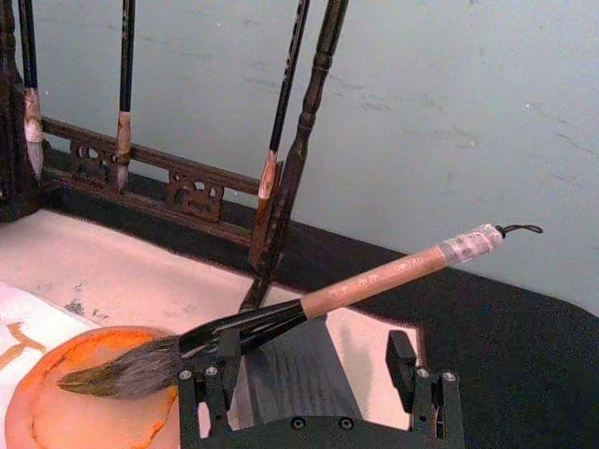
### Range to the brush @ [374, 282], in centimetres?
20.0 cm

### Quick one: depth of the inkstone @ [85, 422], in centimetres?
18.8 cm

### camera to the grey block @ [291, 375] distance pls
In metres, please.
0.211 m

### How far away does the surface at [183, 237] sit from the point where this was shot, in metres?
0.387 m

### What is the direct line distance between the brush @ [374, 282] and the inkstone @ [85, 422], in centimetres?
16.7 cm

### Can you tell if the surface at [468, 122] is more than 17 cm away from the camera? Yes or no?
yes

